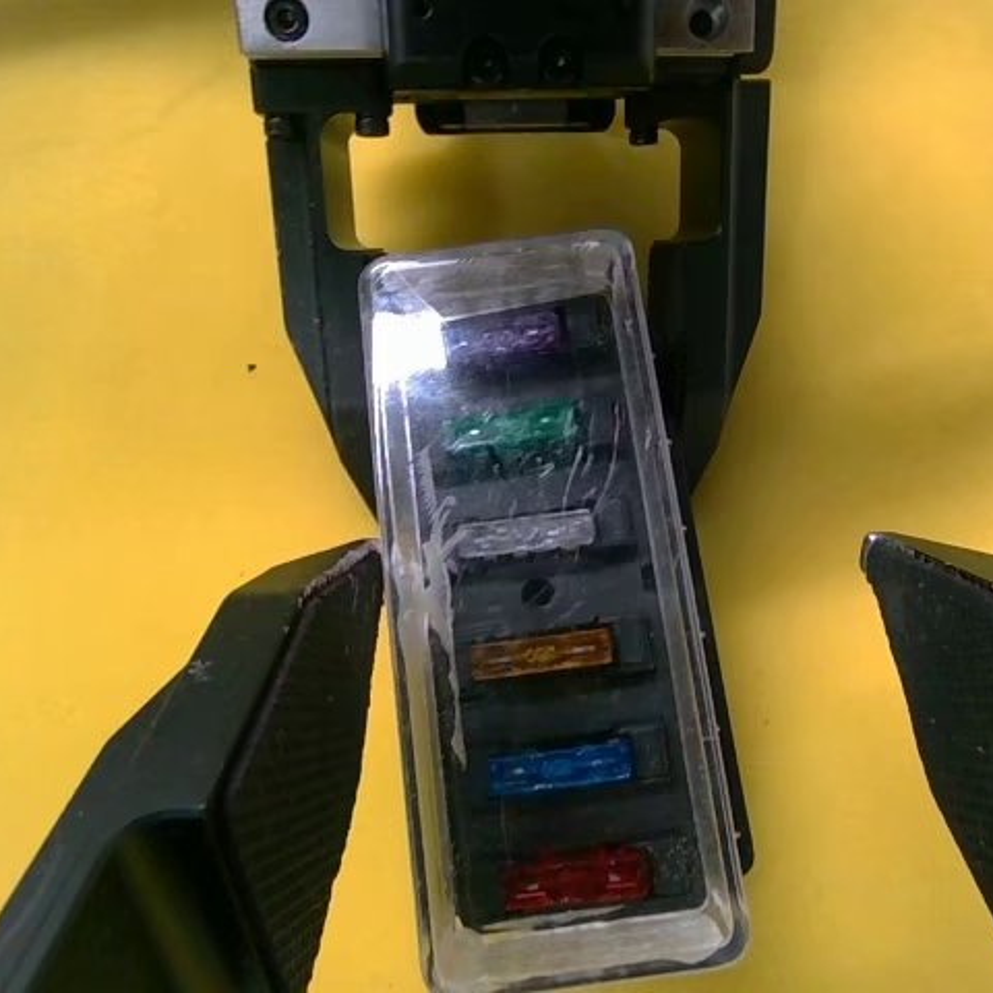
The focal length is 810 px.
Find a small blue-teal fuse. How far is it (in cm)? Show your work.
Position in the image: (603, 764)
Edges: (491, 779), (632, 758)
Apparent size = sqrt((632 - 491)**2 + (779 - 758)**2) = 143 px
Actual size ~ 1.9 cm
Distance from the camera = focal length * actual size / apparent size = 810 * 1.9 / 143 = 10.8 cm
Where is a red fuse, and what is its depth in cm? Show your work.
Position in the image: (592, 878)
Edges: (504, 887), (650, 870)
Apparent size = sqrt((650 - 504)**2 + (887 - 870)**2) = 147 px
Actual size ~ 2.0 cm
Distance from the camera = focal length * actual size / apparent size = 810 * 2.0 / 147 = 11.0 cm
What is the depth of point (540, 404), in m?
0.12
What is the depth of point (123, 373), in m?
0.16
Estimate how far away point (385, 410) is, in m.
0.12
